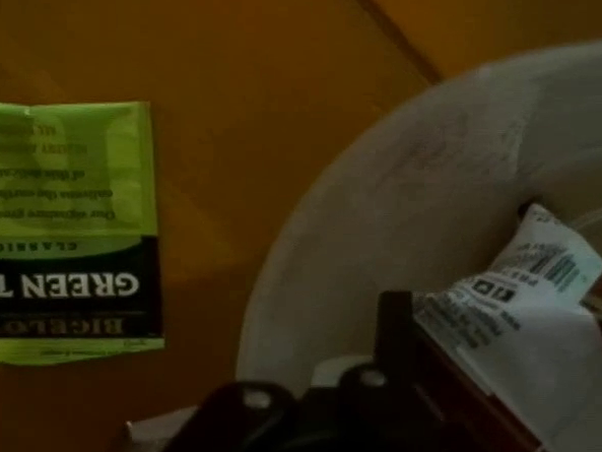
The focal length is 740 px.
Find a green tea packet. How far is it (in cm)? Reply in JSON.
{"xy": [20, 224], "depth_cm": 20.3}
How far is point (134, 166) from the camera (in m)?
0.203
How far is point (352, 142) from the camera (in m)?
0.210
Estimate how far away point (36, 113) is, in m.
0.195
